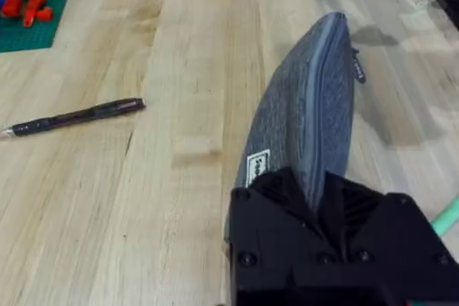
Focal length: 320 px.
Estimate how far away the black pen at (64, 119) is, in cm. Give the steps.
True size ≈ 14.6 cm
Opposite edges: (0, 134), (144, 102)
Size in pixels = √((144 − 0)² + (134 − 102)²) = 148 px
Distance from the camera = focal length × true size / size in pixels = 320 × 14.6 / 148 = 31.6 cm
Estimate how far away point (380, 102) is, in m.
0.327
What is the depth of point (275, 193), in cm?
14.1
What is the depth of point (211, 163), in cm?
29.0
